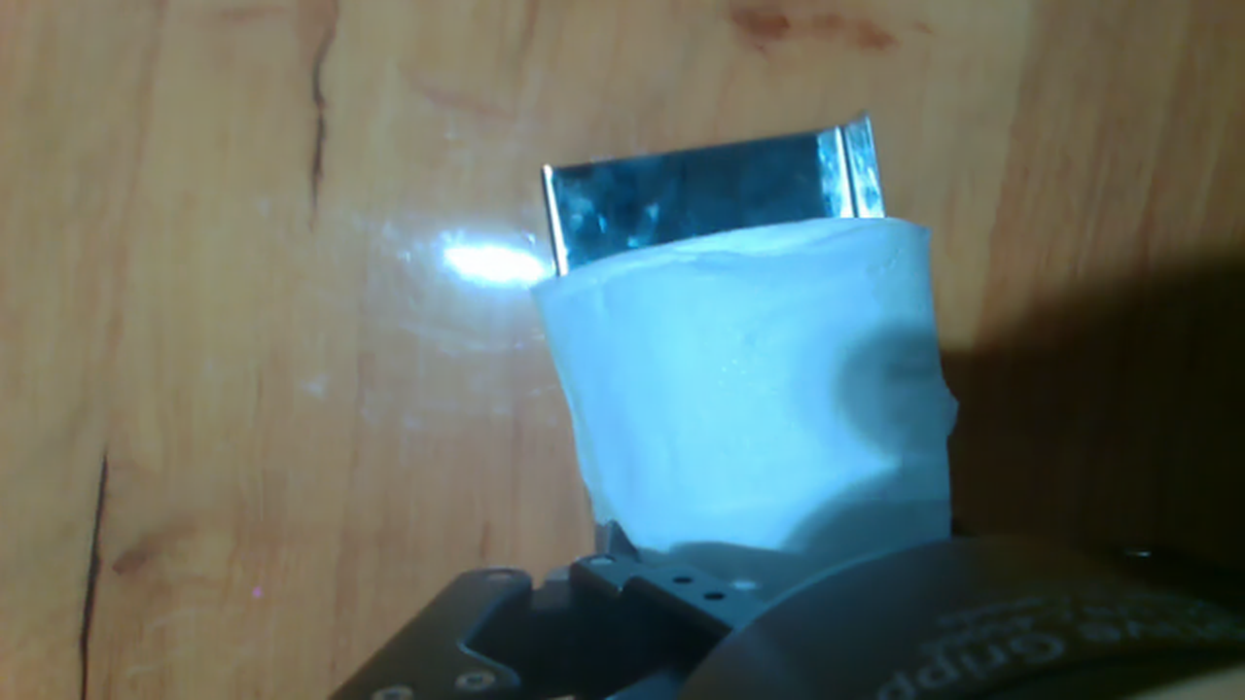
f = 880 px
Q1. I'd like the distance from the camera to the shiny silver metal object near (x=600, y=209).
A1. I'd estimate 0.279 meters.

